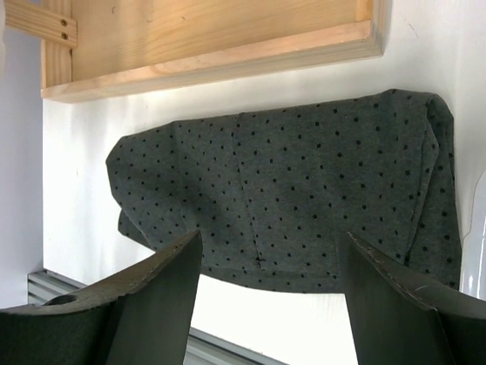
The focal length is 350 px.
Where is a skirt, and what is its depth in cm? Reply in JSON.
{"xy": [284, 192], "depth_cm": 39.7}
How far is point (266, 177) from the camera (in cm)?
40.4
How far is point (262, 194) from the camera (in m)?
0.408
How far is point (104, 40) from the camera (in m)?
0.586
